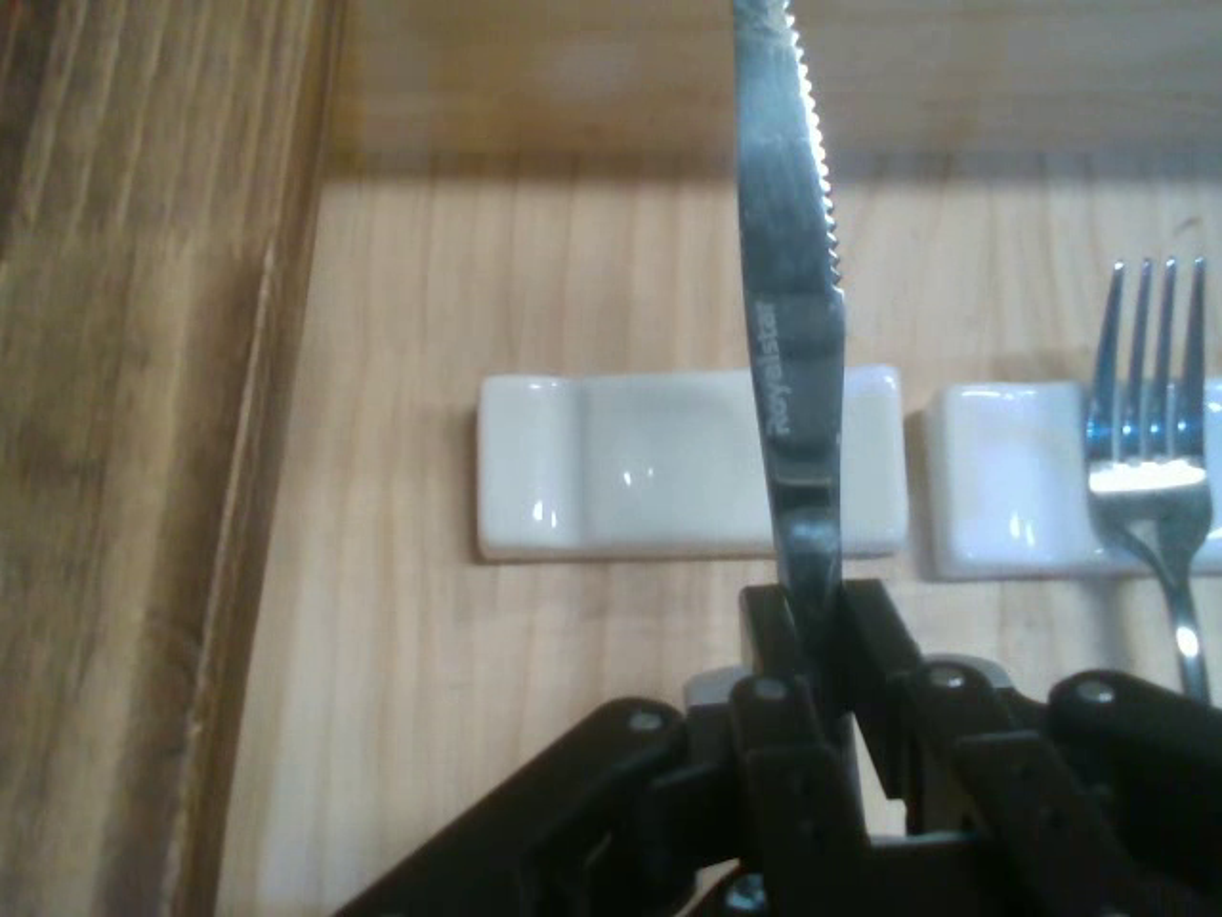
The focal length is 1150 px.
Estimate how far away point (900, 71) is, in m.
0.278
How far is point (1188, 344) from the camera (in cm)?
26.2
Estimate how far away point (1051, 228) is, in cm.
30.2
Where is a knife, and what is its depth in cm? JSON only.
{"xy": [791, 342], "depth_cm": 17.0}
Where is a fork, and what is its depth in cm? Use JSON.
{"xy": [1144, 423], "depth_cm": 26.3}
